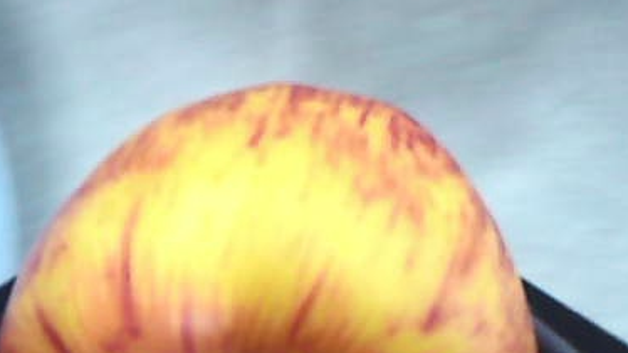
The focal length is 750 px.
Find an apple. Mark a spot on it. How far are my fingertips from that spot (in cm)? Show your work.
Where the fingertips would meet: pixel (271, 278), depth ~ 13.4 cm
Apple: pixel (276, 289), depth ~ 7.9 cm
Ahead = object depth - fingertip depth = 7.9 - 13.4 = -5.5 cm
Right of the fingertips ~ 0.1 cm
Down from the fingertips ~ -0.9 cm
Total distance = sqrt(ahead**2 + right**2 + down**2) = sqrt((-5.5)**2 + 0.1**2 + (-0.9)**2) = 5.6 cm
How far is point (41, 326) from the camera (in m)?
0.087
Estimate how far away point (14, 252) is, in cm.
21.5
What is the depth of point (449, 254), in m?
0.084
